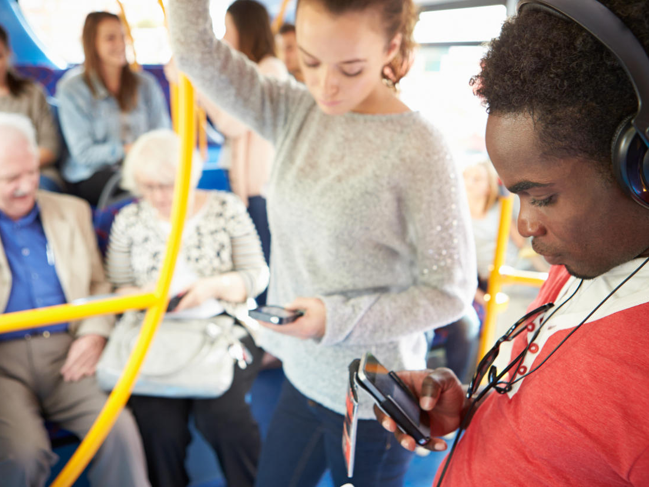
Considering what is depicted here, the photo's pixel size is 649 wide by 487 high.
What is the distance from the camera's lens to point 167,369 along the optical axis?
1.78m

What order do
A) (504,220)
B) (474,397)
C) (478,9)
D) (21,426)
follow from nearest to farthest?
(474,397), (21,426), (504,220), (478,9)

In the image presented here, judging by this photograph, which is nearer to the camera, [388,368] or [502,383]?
[502,383]

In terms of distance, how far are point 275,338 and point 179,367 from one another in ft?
2.23

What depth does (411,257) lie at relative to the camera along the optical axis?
1.07 m

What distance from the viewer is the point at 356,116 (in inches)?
41.3

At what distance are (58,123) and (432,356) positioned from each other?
256 cm

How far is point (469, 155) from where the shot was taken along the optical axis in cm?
323

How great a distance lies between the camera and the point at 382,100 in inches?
41.6

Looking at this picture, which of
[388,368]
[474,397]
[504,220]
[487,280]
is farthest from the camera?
[487,280]

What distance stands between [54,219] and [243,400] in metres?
0.97

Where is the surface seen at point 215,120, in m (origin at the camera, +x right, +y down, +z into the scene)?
(-0.52, -0.58, 2.52)

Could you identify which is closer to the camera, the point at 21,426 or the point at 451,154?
the point at 451,154

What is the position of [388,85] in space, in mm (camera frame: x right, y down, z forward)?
(135, -334, 1115)

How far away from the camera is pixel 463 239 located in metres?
1.01

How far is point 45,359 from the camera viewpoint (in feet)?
6.04

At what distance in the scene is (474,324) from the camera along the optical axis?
2.34m

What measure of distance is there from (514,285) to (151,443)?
3224 mm

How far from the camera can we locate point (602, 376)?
0.54 m

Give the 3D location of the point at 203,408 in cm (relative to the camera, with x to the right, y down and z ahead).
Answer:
(-42, 58, 187)

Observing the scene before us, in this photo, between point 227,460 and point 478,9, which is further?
point 478,9

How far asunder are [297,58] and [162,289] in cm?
243

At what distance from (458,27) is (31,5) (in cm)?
362
